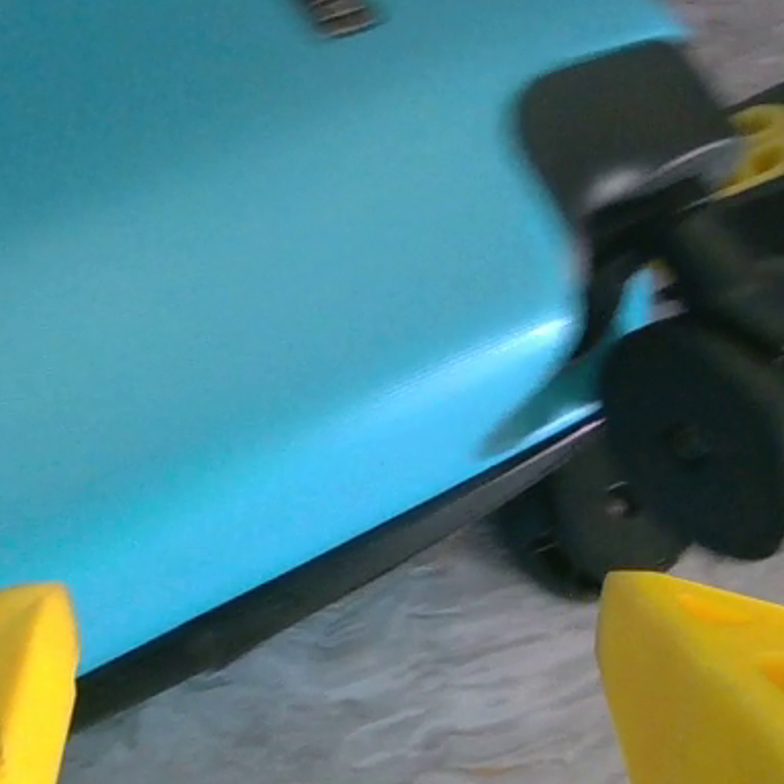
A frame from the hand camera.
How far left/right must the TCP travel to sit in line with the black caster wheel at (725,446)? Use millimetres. 82 millimetres right, approximately.
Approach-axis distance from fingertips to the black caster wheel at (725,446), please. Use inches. It's 2.8 inches.
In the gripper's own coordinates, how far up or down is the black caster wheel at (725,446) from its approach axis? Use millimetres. Shift 24 millimetres down.
